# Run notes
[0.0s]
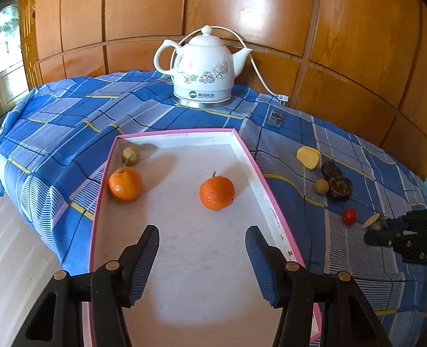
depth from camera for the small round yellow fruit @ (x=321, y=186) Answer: That's 25.3 centimeters.
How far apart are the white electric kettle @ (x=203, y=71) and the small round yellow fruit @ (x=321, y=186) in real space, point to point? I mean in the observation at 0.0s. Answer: About 31.9 centimeters, straight-line.
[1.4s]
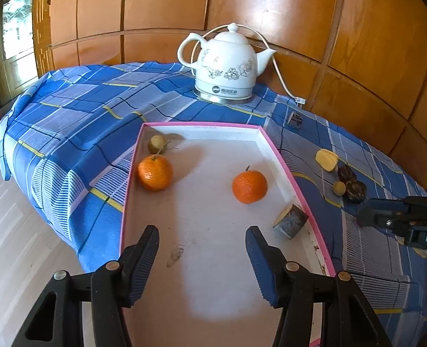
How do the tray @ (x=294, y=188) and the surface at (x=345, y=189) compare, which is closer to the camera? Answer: It's the tray @ (x=294, y=188).
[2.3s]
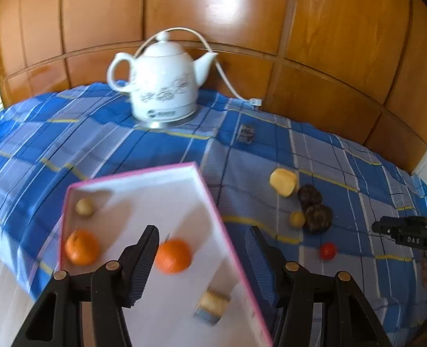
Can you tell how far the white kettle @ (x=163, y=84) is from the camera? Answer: Its depth is about 31.1 centimeters.
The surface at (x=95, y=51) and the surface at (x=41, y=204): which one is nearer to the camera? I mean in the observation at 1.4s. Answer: Should be the surface at (x=41, y=204).
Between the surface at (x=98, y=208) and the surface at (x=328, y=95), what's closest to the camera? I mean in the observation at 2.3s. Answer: That's the surface at (x=98, y=208).
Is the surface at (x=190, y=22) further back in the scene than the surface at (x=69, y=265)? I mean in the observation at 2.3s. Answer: yes
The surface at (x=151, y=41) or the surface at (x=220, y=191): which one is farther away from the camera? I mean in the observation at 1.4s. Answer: the surface at (x=151, y=41)
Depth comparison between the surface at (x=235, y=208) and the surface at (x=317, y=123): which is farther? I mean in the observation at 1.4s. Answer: Probably the surface at (x=317, y=123).
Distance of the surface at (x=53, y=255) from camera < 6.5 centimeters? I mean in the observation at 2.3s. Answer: no
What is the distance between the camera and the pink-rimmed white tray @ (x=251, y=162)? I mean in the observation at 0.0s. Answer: Looks like 24.1 centimeters.
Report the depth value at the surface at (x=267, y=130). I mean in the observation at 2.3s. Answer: 41.7 centimeters or so.
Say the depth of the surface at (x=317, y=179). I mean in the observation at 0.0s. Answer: The surface at (x=317, y=179) sits about 28.6 centimeters away.
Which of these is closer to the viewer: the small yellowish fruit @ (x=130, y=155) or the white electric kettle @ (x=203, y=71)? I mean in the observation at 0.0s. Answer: Going with the small yellowish fruit.
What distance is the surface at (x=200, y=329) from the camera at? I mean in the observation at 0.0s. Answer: Maybe 11.8 centimeters.
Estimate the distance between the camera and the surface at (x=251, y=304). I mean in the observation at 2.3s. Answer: Close to 14.3 centimeters.
